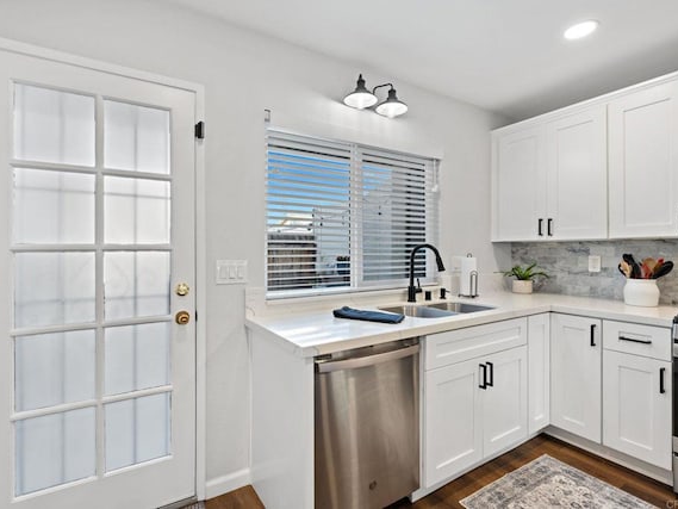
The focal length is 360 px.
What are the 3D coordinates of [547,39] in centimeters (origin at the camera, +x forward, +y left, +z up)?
(218, -121, 125)

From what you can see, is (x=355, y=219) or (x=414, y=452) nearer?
(x=414, y=452)

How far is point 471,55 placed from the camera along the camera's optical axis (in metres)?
2.34

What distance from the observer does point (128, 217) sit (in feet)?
5.42

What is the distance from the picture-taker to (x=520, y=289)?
3162mm

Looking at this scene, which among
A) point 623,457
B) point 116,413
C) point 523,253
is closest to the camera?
point 116,413

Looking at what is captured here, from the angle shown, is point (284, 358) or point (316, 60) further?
point (316, 60)

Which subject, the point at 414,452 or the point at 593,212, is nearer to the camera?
the point at 414,452

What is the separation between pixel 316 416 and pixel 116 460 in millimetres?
983

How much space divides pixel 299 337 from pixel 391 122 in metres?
1.77

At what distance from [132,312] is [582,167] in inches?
120

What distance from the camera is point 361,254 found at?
2520 millimetres

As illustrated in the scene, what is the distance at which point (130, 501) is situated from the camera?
164cm

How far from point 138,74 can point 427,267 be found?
7.50 feet

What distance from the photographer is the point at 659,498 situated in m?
1.94

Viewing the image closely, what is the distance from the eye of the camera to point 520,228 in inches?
122

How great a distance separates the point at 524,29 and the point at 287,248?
1.82 m

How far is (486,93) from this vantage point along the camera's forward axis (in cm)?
292

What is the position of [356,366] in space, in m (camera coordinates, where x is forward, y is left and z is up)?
(1.60, -0.08, -0.49)

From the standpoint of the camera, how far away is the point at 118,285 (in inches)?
64.4

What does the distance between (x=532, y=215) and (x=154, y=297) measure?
2820 millimetres

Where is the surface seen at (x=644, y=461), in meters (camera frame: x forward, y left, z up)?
(2.13, -1.72, -1.17)

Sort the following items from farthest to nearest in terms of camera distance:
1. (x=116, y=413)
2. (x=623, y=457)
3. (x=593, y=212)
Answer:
1. (x=593, y=212)
2. (x=623, y=457)
3. (x=116, y=413)
